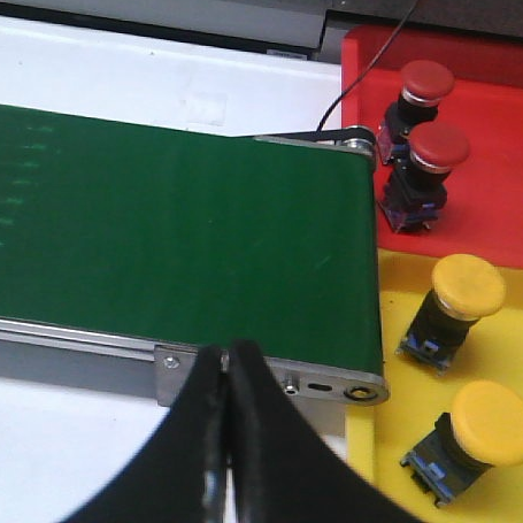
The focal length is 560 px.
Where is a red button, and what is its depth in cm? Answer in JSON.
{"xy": [427, 79], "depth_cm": 39.3}
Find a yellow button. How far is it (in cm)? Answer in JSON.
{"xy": [493, 422], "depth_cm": 24.5}
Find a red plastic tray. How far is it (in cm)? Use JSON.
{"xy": [518, 209], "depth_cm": 42.7}
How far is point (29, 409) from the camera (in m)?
0.32
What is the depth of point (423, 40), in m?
0.50
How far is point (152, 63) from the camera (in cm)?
51.6
